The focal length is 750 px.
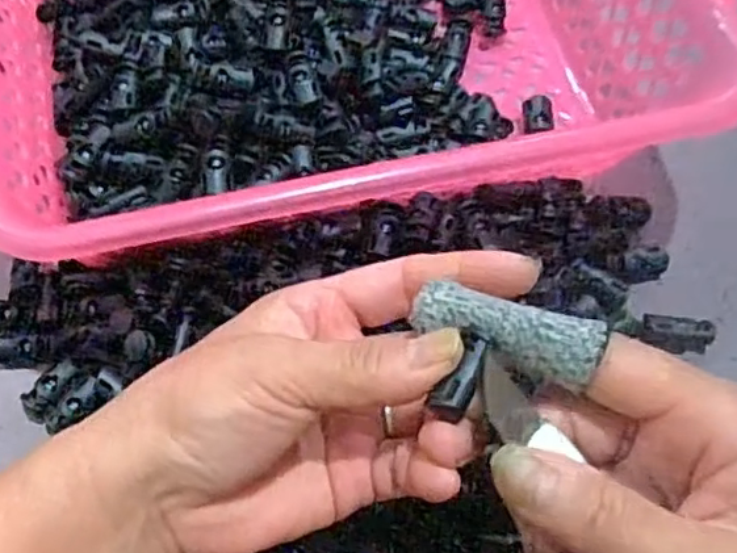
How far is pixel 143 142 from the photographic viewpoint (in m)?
0.31

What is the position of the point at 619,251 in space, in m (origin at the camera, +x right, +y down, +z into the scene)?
(0.106, -0.010, 0.345)

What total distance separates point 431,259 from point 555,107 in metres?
0.16

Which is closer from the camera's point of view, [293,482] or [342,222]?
[293,482]

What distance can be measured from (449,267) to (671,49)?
156mm

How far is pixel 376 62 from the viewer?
34.9 centimetres

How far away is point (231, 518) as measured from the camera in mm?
225

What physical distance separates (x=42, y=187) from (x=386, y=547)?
8.01 inches

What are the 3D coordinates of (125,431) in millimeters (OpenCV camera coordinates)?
(-73, 46, 215)

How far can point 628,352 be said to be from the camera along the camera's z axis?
0.22 metres

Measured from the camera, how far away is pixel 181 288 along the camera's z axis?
303 millimetres

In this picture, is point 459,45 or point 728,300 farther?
point 459,45

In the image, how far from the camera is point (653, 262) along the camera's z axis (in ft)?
1.14

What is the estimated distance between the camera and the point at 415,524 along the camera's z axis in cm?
29.2

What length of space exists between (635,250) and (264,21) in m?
0.19

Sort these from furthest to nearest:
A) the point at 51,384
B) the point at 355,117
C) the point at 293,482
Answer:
1. the point at 355,117
2. the point at 51,384
3. the point at 293,482

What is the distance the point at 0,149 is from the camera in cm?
28.1

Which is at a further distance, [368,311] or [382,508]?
[382,508]

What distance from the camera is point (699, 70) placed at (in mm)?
327

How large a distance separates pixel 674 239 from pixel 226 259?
0.21m

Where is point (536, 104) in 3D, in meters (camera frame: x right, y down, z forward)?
(0.077, -0.082, 0.374)

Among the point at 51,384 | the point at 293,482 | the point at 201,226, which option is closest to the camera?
the point at 293,482

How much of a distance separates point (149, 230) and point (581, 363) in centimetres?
15.1
